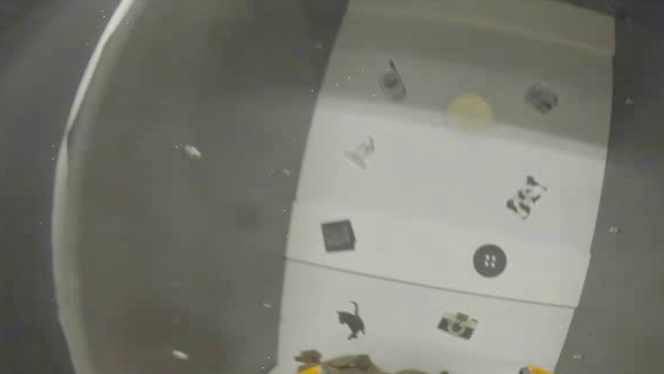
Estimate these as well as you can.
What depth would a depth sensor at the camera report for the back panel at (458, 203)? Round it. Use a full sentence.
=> The camera is separated from the back panel at (458, 203) by 16 in.
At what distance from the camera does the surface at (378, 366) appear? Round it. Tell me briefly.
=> The surface at (378, 366) is at a depth of 16 in.
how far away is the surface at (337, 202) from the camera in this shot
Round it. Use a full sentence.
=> The surface at (337, 202) has a depth from the camera of 17 in.
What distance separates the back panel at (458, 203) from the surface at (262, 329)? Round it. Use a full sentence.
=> As the crow flies, the back panel at (458, 203) to the surface at (262, 329) is 11 in.
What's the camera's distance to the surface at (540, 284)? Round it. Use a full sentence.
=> Measured from the camera, the surface at (540, 284) is 14 in away.
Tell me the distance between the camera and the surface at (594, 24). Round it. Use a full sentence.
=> Along the camera's viewing axis, the surface at (594, 24) is 14 in out.
